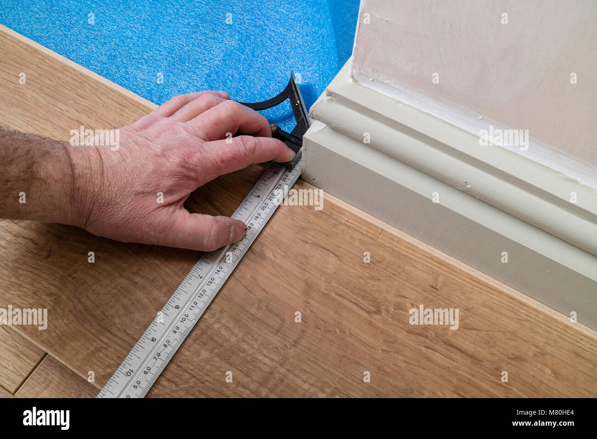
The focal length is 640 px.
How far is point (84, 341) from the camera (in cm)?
41.0
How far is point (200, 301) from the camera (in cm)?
42.4
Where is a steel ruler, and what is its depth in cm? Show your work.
Pixel: (197, 291)
Endpoints: (117, 396), (301, 160)
Apparent size = √((301 − 117)² + (396 − 160)²) = 299 px
Physical size ≈ 20.0 cm
Distance from the camera = focal length × physical size ÷ apparent size = 640 × 20.0 ÷ 299 = 42.8 cm
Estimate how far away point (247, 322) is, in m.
0.424
